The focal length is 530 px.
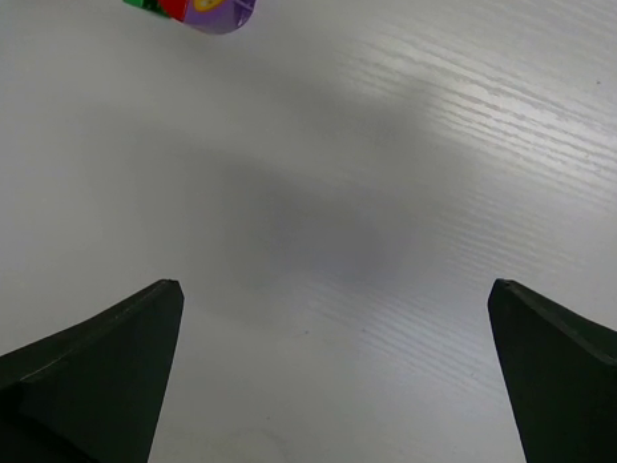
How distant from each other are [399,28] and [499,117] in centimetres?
6.3

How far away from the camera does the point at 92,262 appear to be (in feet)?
0.98

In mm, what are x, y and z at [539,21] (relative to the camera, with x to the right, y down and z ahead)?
(105, -96, 229)

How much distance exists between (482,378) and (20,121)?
0.924 ft

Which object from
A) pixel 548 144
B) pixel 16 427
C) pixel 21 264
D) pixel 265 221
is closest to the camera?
pixel 16 427

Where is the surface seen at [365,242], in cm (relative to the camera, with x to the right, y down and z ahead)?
(2.9, 0.6, 26.8)

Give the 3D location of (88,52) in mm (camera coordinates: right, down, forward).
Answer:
(-112, -92, 271)

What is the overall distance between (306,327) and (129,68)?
0.16 m

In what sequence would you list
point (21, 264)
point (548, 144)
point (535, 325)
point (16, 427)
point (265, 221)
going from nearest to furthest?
point (16, 427) → point (535, 325) → point (548, 144) → point (265, 221) → point (21, 264)

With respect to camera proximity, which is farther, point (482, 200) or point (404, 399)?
point (404, 399)

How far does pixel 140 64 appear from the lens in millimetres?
267

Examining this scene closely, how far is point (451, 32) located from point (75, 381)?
215 millimetres

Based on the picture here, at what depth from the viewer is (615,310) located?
253 mm

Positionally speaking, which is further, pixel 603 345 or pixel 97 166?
pixel 97 166

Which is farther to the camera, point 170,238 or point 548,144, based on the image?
point 170,238

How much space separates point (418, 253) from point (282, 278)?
73mm

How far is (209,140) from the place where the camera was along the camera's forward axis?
0.886 feet

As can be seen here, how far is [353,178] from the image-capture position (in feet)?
0.86

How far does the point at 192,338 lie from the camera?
29.9 centimetres

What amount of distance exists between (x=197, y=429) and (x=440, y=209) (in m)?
0.19

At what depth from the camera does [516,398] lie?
12.6cm

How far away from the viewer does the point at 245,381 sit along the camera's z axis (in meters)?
0.30

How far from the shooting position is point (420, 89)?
0.24m
